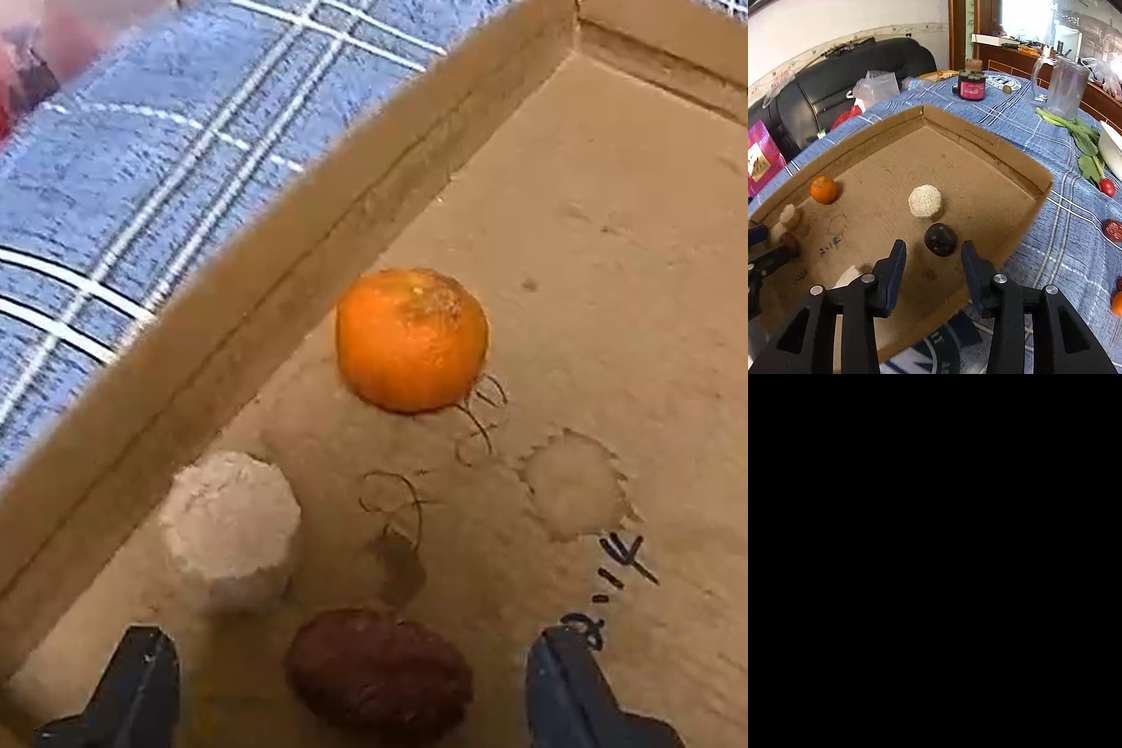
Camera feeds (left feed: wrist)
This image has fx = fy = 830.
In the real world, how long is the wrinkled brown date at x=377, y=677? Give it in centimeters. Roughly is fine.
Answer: 3cm
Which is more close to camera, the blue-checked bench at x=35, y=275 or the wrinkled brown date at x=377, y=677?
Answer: The wrinkled brown date
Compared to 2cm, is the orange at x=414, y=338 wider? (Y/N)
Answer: Y
